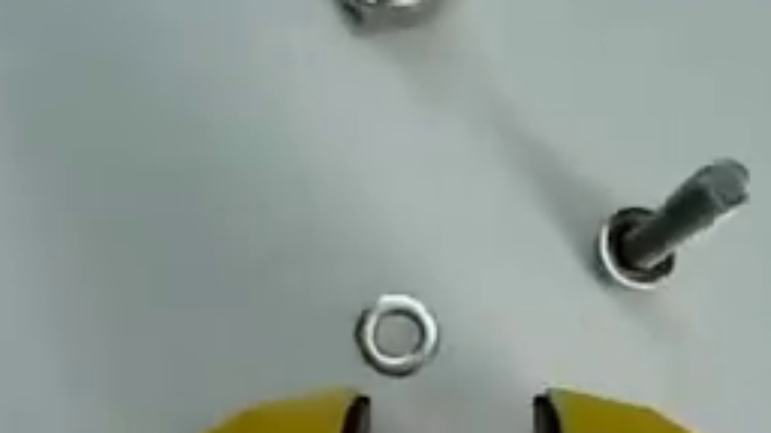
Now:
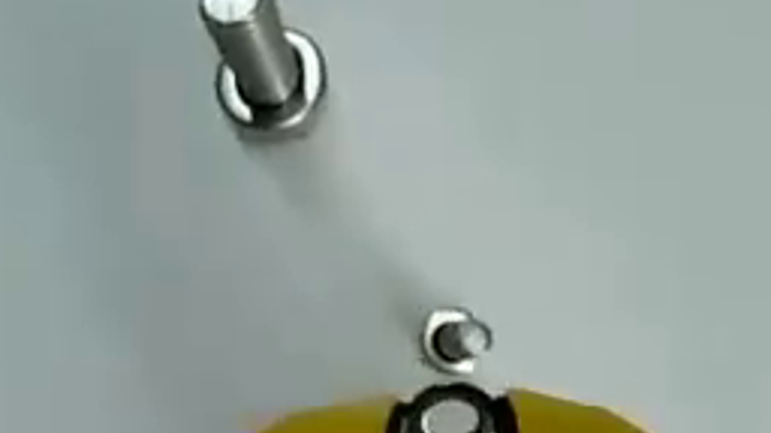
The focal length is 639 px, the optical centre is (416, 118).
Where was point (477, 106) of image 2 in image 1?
out of view
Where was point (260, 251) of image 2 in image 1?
[383, 155]
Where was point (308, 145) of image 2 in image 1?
[439, 32]
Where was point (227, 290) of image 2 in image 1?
[343, 205]
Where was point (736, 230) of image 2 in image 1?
out of view
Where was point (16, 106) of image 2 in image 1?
[70, 19]
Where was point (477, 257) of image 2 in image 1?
[642, 151]
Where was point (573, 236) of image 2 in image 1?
[739, 126]
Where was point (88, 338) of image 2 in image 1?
[157, 279]
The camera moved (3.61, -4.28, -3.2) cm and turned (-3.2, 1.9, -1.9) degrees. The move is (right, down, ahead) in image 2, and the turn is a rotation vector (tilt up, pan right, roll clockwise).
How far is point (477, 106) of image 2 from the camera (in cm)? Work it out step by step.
In image 1: out of view, so can't triangulate
Depth ~ 21.8 cm
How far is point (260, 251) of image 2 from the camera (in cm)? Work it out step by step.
In image 1: (383, 155)
Lens distortion: small
Without the rotation = (383, 155) rotated by (3.2, -1.9, 1.9) degrees = (361, 118)
Shift in y = 118 - 251 = -133 px
Pixels from centre = 118 - 118 = 0 px
Depth = (focal length * move down - pixels from centre * move ahead) / shift = (639 * (-4.28) - 0 * (-3.2)) / (-133) = (-2734.92 - 0) / (-133) = -2734.92 / (-133) = 20.6 cm
